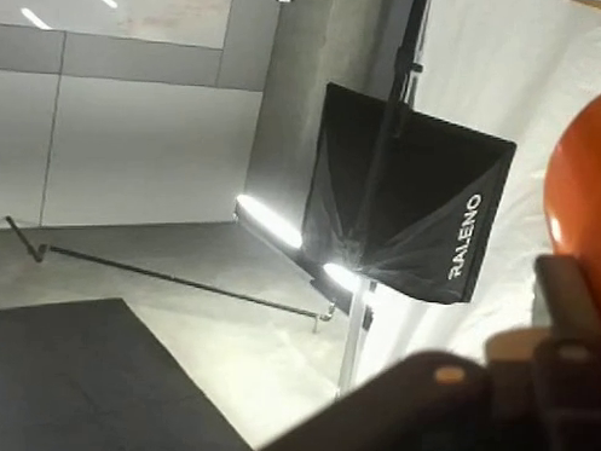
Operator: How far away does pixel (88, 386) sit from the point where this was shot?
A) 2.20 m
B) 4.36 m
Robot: B
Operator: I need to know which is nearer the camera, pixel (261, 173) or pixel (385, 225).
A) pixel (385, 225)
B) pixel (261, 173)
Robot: A
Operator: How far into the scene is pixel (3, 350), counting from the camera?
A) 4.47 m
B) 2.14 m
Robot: A
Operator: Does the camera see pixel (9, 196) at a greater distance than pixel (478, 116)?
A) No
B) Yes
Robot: B
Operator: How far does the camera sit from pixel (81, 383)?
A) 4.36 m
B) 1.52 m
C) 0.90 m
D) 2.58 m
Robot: A
